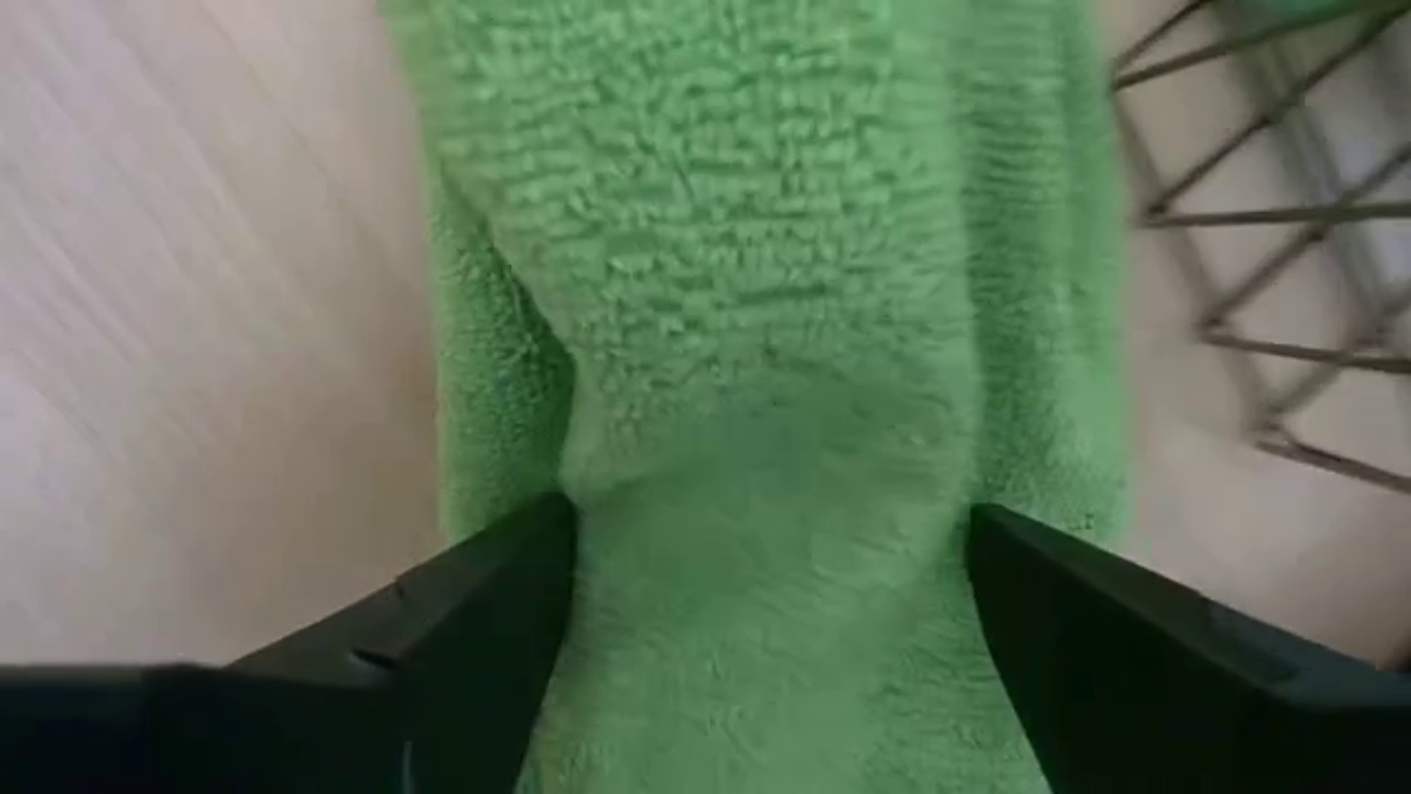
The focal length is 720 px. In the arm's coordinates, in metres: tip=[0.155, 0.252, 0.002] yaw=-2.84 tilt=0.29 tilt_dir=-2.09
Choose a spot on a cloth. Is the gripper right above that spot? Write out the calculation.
Cloth: at (770, 497)
Where the gripper would land: (779, 520)
Error right in the image ≈ -0.005 m
Error up in the image ≈ 0.006 m
Image right, in the arm's axes = (cos(yaw), sin(yaw)) = (cos(-2.84), sin(-2.84)) = (-0.955, -0.297)
Image up, in the arm's axes = (-sin(yaw), cos(yaw)) = (0.297, -0.955)
Move = error right × image right + error up × image up = -0.005 × (-0.955, -0.297) + 0.006 × (0.297, -0.955) = (0.007, -0.004) m
New position = tip + move = (0.155, 0.252) + (0.007, -0.004) = (0.162, 0.248) m
Distance to move = √(0.007² + (-0.004)²) = 0.008 m
Lined up (within 0.02 m)? 0.008 < 0.02, so yes
